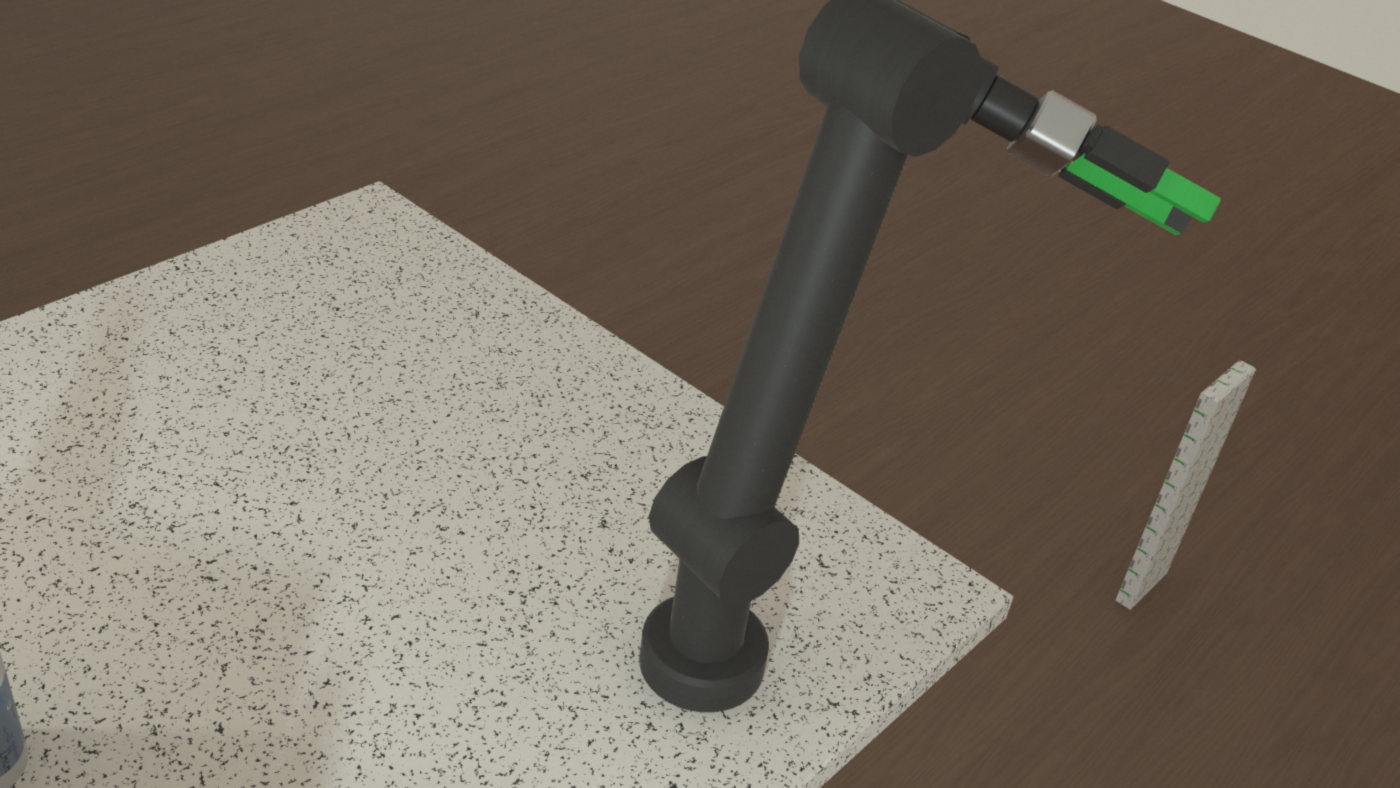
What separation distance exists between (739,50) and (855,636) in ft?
10.655

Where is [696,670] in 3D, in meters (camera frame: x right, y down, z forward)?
(-0.003, 0.201, 1.040)

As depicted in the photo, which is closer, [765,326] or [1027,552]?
[765,326]

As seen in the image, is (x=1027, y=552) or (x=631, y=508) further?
(x=1027, y=552)

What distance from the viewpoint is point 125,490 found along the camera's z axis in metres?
1.170

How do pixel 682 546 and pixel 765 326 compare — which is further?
pixel 682 546

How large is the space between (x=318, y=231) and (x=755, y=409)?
74.4cm

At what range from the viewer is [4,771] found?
0.931 meters

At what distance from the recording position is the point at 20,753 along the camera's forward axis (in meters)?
0.943

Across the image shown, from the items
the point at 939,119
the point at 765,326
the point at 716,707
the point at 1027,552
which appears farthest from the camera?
the point at 1027,552

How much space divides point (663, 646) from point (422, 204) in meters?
2.412

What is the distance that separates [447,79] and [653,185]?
722 millimetres

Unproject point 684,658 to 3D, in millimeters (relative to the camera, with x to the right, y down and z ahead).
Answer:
(-11, 193, 1048)

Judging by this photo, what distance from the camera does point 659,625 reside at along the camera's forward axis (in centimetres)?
107.1

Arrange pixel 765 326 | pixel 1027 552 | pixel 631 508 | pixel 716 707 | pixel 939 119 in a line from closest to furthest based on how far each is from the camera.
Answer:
pixel 939 119 < pixel 765 326 < pixel 716 707 < pixel 631 508 < pixel 1027 552

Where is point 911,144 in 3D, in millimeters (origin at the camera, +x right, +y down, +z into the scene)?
(122, -144, 825)

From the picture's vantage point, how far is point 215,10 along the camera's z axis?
13.066ft

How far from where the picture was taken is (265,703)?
101.8 centimetres

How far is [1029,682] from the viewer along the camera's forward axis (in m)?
2.349

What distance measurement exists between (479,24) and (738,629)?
3.364 meters

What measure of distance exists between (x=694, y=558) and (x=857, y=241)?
25.1 cm

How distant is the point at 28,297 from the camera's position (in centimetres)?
286.5

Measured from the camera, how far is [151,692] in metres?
1.014
